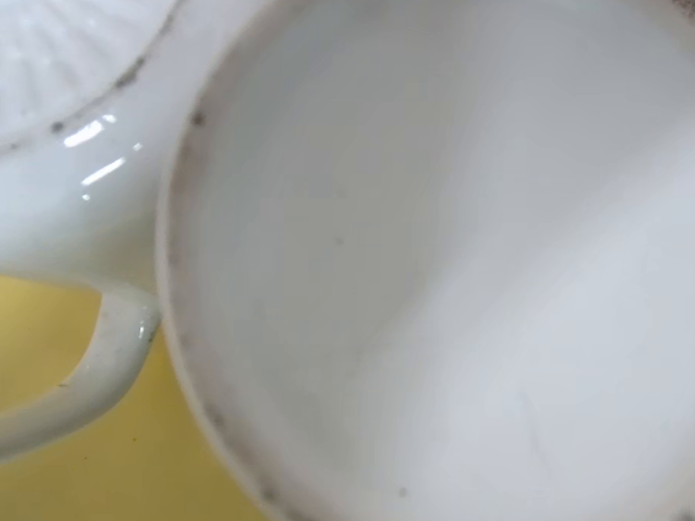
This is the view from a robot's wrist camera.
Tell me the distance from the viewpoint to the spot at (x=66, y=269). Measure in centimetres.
9.9 centimetres.

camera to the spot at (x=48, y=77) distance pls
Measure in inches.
3.7 inches.

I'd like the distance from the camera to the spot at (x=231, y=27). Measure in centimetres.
9.3 centimetres.

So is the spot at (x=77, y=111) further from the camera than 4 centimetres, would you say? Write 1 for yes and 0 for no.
1

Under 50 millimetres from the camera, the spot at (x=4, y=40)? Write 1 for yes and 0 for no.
0

